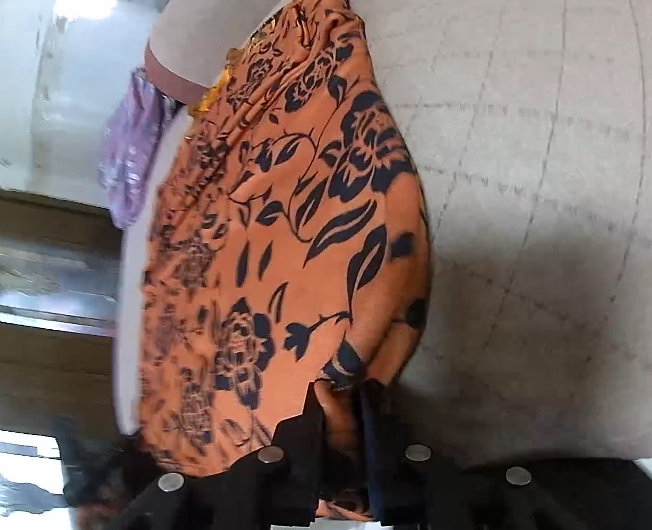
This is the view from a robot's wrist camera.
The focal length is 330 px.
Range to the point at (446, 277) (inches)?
5.4
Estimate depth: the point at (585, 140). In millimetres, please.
97
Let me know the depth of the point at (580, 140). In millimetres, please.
99
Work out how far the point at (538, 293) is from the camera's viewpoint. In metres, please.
0.104
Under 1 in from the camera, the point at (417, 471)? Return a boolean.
false
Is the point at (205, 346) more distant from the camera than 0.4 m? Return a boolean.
false
